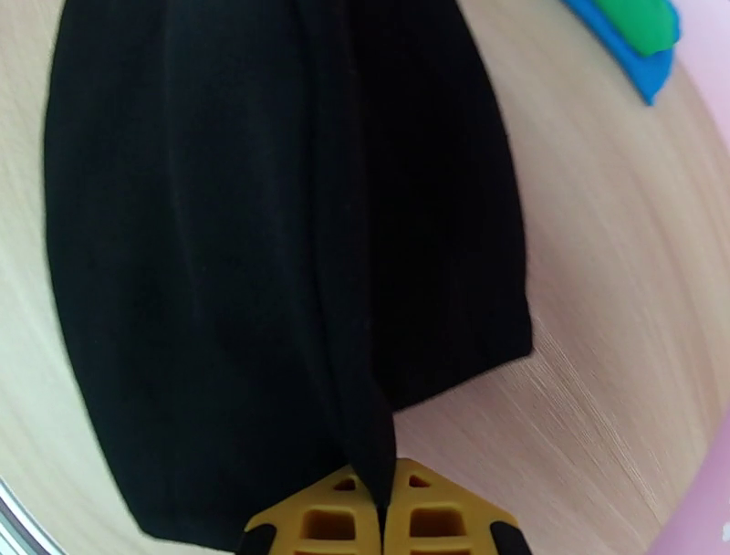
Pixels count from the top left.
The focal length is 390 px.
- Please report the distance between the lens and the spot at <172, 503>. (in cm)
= 13.0
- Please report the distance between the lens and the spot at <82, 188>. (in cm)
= 12.2
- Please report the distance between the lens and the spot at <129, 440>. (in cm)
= 12.8
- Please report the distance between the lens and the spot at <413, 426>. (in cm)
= 16.4
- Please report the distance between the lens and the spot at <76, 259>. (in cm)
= 12.3
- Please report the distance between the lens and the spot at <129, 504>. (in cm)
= 12.5
